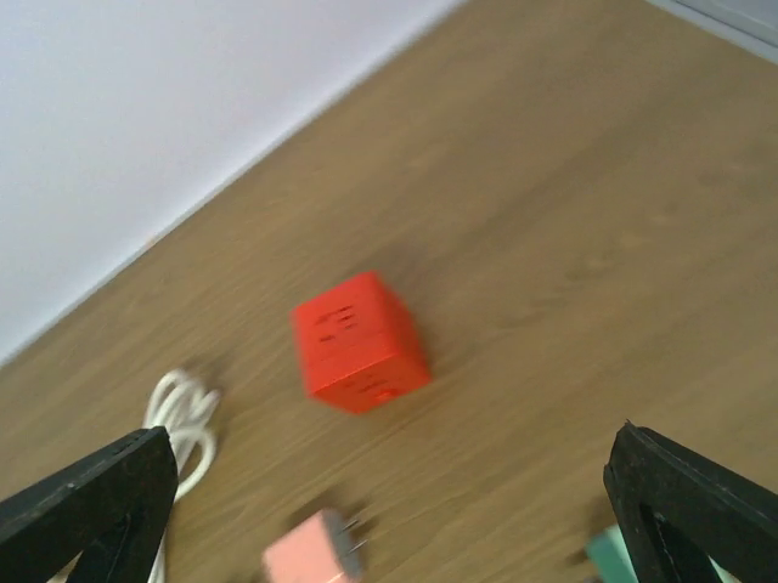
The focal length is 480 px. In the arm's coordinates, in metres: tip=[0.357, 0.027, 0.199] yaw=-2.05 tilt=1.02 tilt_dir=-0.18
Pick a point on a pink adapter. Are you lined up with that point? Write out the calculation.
Pink adapter: pixel (314, 553)
Going straight down, the gripper lands at: (549, 509)
Gap right in the image: about -0.124 m
Gap up in the image: about -0.020 m
Image right, in the arm's axes = (cos(yaw), sin(yaw)) = (cos(-2.05), sin(-2.05)) = (-0.461, -0.887)
Image up, in the arm's axes = (-sin(yaw), cos(yaw)) = (0.887, -0.461)
Move = gap right * image right + gap up * image up = -0.124 * (-0.461, -0.887) + (-0.020) * (0.887, -0.461) = (0.039, 0.119) m
New position = tip + move = (0.357, 0.027) + (0.039, 0.119) = (0.396, 0.146) m
Length of the move = sqrt(0.039^2 + 0.119^2) = 0.125 m
Lined up (within 0.02 m)? 0.125 >= 0.02, so no
